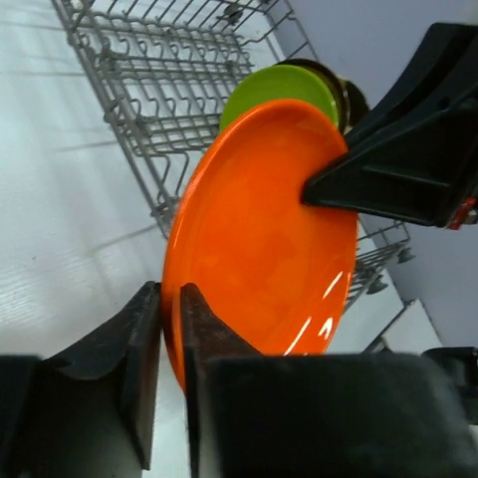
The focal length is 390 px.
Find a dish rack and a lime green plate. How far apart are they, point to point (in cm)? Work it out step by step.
Dish rack: pixel (165, 62), depth ≈ 50.8 cm
Lime green plate: pixel (276, 82), depth ≈ 46.8 cm
Offset across the image ≈ 14.2 cm
Depth offset = 50.8 − 46.8 = 4.0 cm
Straight-line distance = √(offset across the image² + depth offset²) = √(14.2² + 4.0²) = 14.8 cm
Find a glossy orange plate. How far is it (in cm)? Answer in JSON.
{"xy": [269, 259], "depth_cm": 20.0}
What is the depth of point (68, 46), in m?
0.419
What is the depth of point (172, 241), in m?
0.134
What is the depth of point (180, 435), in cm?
34.9
